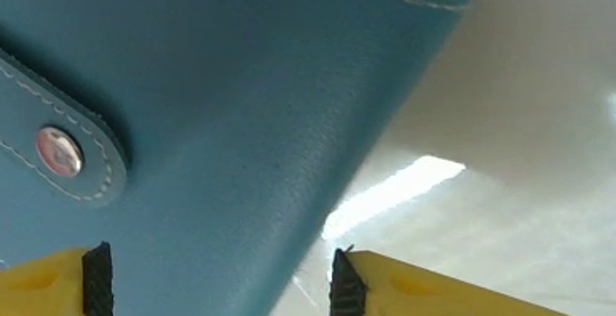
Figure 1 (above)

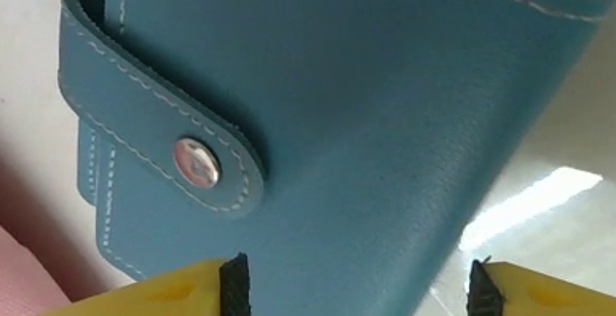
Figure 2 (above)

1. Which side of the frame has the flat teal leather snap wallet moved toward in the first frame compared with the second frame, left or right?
left
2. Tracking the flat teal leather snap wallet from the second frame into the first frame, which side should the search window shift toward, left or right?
left
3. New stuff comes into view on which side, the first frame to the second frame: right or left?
left
